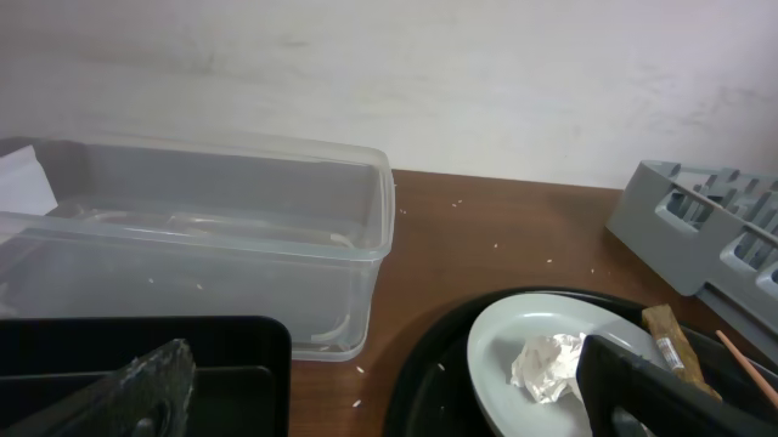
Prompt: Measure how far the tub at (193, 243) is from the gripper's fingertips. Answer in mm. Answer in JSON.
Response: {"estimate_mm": 182}

